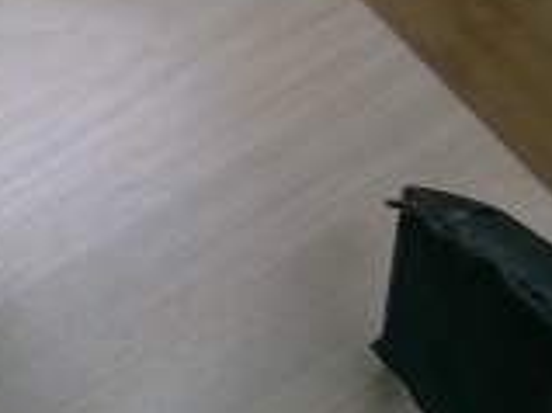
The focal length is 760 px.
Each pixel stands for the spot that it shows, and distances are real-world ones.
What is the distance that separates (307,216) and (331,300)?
0.047 ft

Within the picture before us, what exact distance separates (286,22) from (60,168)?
2.06 inches

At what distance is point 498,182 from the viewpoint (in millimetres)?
136

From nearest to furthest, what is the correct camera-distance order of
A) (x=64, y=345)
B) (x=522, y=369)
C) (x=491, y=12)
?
(x=522, y=369) → (x=64, y=345) → (x=491, y=12)

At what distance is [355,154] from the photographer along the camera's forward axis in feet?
0.433

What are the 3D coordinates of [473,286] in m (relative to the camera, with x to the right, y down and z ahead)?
(0.020, 0.008, 0.086)

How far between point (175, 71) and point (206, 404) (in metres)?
0.058

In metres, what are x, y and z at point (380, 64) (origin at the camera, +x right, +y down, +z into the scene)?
(0.018, -0.026, 0.143)

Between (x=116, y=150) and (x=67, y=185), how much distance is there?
0.034 feet

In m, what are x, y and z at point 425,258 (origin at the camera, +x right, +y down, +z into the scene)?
(0.016, 0.006, 0.094)

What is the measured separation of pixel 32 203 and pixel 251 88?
0.144 ft

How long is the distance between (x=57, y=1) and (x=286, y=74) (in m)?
0.044

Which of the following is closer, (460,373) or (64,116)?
(460,373)

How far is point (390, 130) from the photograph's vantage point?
5.38 inches

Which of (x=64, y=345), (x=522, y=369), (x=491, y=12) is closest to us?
(x=522, y=369)

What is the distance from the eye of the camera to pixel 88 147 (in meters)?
0.120

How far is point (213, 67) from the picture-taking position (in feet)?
0.441

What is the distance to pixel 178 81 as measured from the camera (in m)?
0.131

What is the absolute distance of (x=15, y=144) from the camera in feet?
0.385

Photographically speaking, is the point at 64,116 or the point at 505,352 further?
the point at 64,116

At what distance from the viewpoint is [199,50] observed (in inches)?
5.34

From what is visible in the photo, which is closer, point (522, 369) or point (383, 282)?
point (522, 369)

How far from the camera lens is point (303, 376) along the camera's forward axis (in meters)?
0.111
